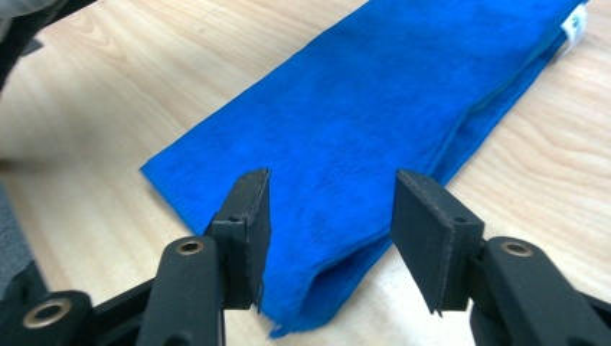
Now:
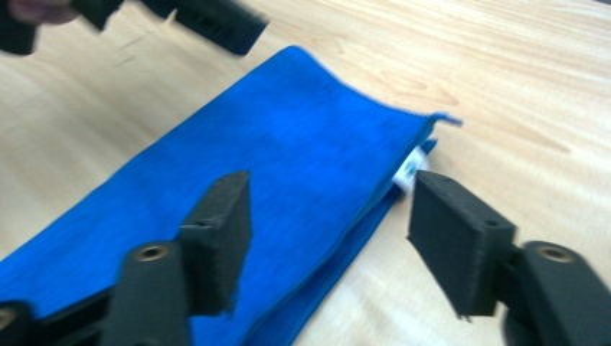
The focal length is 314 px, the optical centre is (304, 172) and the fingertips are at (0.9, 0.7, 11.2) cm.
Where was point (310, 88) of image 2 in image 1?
out of view
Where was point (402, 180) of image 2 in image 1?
[569, 30]
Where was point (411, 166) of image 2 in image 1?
[577, 18]
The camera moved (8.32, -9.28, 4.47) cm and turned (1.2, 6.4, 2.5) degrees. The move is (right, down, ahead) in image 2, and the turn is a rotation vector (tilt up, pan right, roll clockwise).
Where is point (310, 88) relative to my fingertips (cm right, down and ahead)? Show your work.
In image 1: out of view, so can't triangulate
Depth by eye ≈ 23.0 cm
Right of the camera = (x − centre x) × depth / focal length = (310 − 304) × 23.0 / 314 = 0.4 cm
Down from the camera = (y − centre y) × depth / focal length = (88 − 172) × 23.0 / 314 = -6.2 cm
From the fingertips = (right, down, depth) − fingertips = (0.4, -6.2, 23.0) − (0.9, 0.7, 11.2) = (-0.5, -6.9, 11.8) cm
Between the fingers? no
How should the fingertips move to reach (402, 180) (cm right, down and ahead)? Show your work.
In image 1: (569, 30)
Lens distortion: small
With the camera's turn undone = (569, 30) rotated by (-1.2, -6.4, -2.5) degrees = (506, 39)
Parallax in y = 39 − 180 = -141 px
Pixels from centre = 39 − 172 = -133 px
Depth = (focal length × move down − pixels from centre × move ahead) / parallax = (314 × (-9.28) − (-133) × 4.47) / (-141) = (-2913.92 − (-594.51)) / (-141) = -2319.41 / (-141) = 16.4 cm
Right of the camera = (x − centre x) × depth / focal length = (402 − 304) × 16.4 / 314 = 5.1 cm
Down from the camera = (y − centre y) × depth / focal length = (180 − 172) × 16.4 / 314 = 0.4 cm
From the fingertips = (right, down, depth) − fingertips = (5.1, 0.4, 16.4) − (0.9, 0.7, 11.2) = (4.2, -0.3, 5.2) cm
Between the fingers? no
